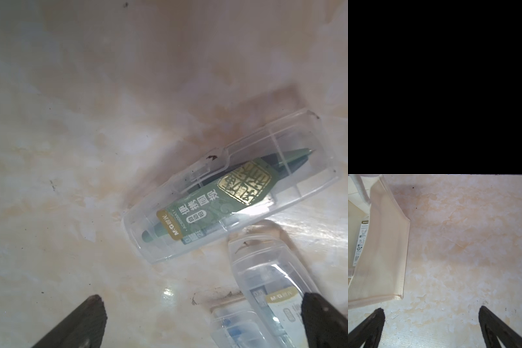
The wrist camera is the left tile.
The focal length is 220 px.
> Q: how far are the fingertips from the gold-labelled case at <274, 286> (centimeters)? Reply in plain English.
Distance from the claw tips to the gold-labelled case at <274, 286> is estimated at 8.7 cm.
